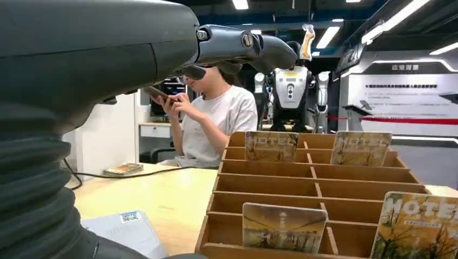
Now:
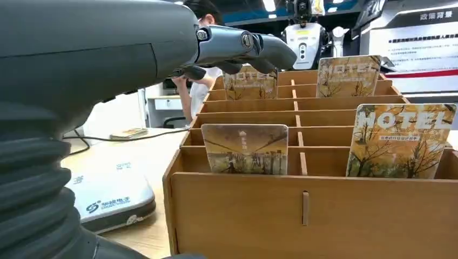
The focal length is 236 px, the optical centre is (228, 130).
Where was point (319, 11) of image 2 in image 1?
[306, 56]
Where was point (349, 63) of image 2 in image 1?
[363, 137]
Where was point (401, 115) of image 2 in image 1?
[424, 204]
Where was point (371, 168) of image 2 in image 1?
[395, 249]
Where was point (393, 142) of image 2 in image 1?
[417, 227]
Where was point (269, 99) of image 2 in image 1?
[286, 162]
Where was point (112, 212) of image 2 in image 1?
out of view
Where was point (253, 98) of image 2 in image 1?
[271, 160]
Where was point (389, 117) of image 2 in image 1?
[414, 205]
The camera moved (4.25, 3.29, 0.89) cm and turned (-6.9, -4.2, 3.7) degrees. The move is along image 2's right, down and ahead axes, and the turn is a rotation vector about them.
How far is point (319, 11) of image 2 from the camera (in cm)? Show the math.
Match in image 1: (306, 56)
Lens distortion: small
Without the rotation = (306, 56) rotated by (6.9, 4.2, -3.7) degrees = (324, 15)
Shift in x = 324 − 319 = 5 px, too small to triangulate
Estimated depth ≈ 201.0 cm
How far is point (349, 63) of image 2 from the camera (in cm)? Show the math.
Match in image 1: (363, 137)
Lens distortion: small
Without the rotation = (363, 137) rotated by (6.9, 4.2, -3.7) degrees = (387, 98)
Shift in x = 387 − 349 = 38 px
Pixels from centre = 387 − 228 = 159 px
Depth = (focal length × move right − pixels from centre × move ahead) / shift = (236 × 4.25 − 159 × 0.89) / 38 = (1003 − 141.51) / 38 = 861.49 / 38 = 22.7 cm
